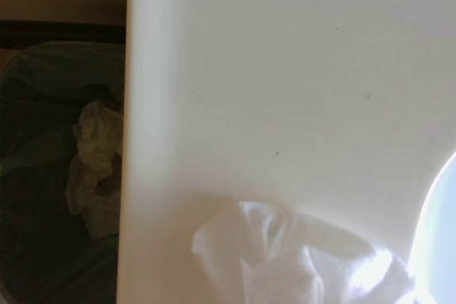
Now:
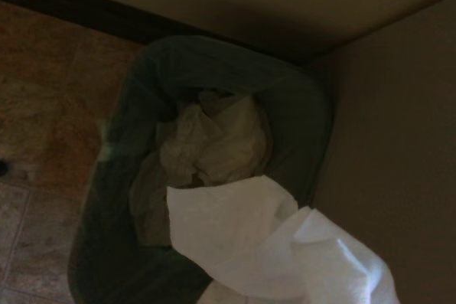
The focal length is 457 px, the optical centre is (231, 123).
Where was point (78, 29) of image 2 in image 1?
[1, 55]
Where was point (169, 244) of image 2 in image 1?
[117, 232]
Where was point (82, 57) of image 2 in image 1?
hidden
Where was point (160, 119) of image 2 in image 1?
[72, 121]
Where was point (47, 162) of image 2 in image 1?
hidden
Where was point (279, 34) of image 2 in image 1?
hidden
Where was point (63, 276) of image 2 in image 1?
hidden
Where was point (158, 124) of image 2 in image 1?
[72, 127]
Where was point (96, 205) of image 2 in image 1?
[2, 218]
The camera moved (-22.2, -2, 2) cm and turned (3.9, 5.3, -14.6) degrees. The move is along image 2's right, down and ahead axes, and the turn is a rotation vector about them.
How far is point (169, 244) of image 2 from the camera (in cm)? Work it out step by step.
In image 1: (117, 232)
Lens distortion: small
Corrected for the turn = (117, 232) rotated by (-3.9, -5.3, 14.6) degrees = (40, 229)
Shift in x = 40 - 169 = -129 px
Pixels from centre = 40 - 231 = -191 px
Depth = (focal length · move right - pixels from centre · move ahead) / shift = (457 · (-22.2) - (-191) · 2) / (-129) = (-10145.4 - (-382)) / (-129) = -9763.4 / (-129) = 75.7 cm
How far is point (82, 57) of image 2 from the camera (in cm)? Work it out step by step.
In image 1: hidden, so can't triangulate
Depth by eye ≈ 91.2 cm
